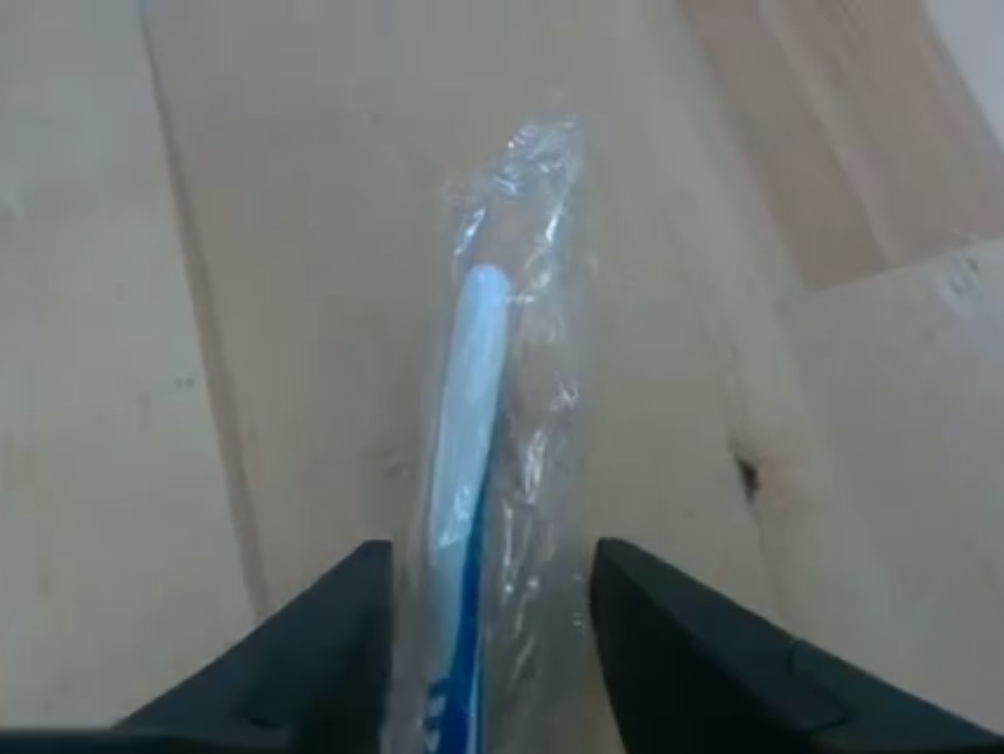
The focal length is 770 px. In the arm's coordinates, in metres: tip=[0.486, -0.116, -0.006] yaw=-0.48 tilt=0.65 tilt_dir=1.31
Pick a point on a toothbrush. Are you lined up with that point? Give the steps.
Toothbrush: at (481, 328)
Going straight down, the gripper lands at: (506, 564)
Offset right in the image ≈ -0.002 m
Offset up in the image ≈ 0.034 m
Image right, in the arm's axes = (cos(yaw), sin(yaw)) = (cos(-0.48), sin(-0.48)) = (0.887, -0.462)
Image up, in the arm's axes = (-sin(yaw), cos(yaw)) = (0.462, 0.887)
Move = offset right * image right + offset up * image up = -0.002 * (0.887, -0.462) + 0.034 * (0.462, 0.887) = (0.014, 0.031) m
Goal = tip + move = (0.486, -0.116) + (0.014, 0.031) = (0.500, -0.085) m
Distance to move = sqrt(0.014^2 + 0.031^2) = 0.034 m
Lined up (within 0.02 m)? 0.034 >= 0.02, so no
